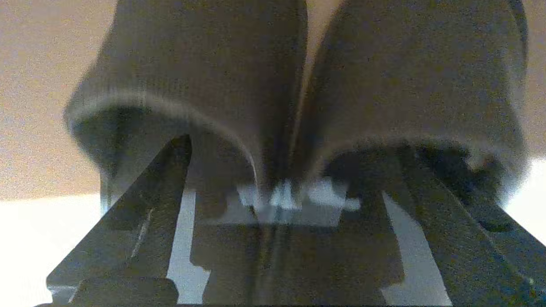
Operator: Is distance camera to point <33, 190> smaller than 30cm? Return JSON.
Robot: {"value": true}
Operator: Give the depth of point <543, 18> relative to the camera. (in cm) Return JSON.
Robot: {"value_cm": 14.4}
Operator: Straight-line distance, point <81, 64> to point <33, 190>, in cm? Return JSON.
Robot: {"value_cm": 7.2}
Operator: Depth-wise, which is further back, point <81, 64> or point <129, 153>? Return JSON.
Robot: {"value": "point <81, 64>"}
